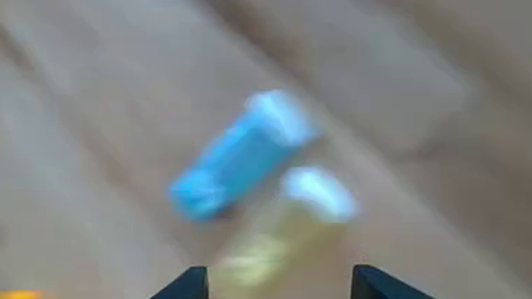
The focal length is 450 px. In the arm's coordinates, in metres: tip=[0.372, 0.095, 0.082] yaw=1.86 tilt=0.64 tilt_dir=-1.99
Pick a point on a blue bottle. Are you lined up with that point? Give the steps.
Blue bottle: at (270, 131)
Where the gripper would land if lowered straight down: (376, 256)
Error right in the picture ≈ -0.037 m
Error up in the picture ≈ 0.052 m
Picture right, in the arm's axes = (cos(yaw), sin(yaw)) = (cos(1.86), sin(1.86)) = (-0.285, 0.958)
Picture up, in the arm's axes = (-sin(yaw), cos(yaw)) = (-0.958, -0.285)
Move = error right · picture right + error up · picture up = -0.037 · (-0.285, 0.958) + 0.052 · (-0.958, -0.285) = (-0.039, -0.050) m
Target = tip + move = (0.372, 0.095) + (-0.039, -0.050) = (0.333, 0.045) m
Length of the move = √((-0.039)² + (-0.050)²) = 0.063 m
Lined up (within 0.02 m)? 0.063 ≥ 0.02, so no
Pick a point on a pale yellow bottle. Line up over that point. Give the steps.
Pale yellow bottle: at (314, 207)
Where the gripper would land if lowered straight down: (376, 256)
Error right in the picture ≈ -0.019 m
Error up in the picture ≈ 0.019 m
Picture right, in the arm's axes = (cos(yaw), sin(yaw)) = (cos(1.86), sin(1.86)) = (-0.285, 0.958)
Picture up, in the arm's axes = (-sin(yaw), cos(yaw)) = (-0.958, -0.285)
Move = error right · picture right + error up · picture up = -0.019 · (-0.285, 0.958) + 0.019 · (-0.958, -0.285) = (-0.013, -0.024) m
Target = tip + move = (0.372, 0.095) + (-0.013, -0.024) = (0.359, 0.071) m
Length of the move = √((-0.013)² + (-0.024)²) = 0.027 m
Lined up already (within 0.02 m)? 0.027 ≥ 0.02, so no
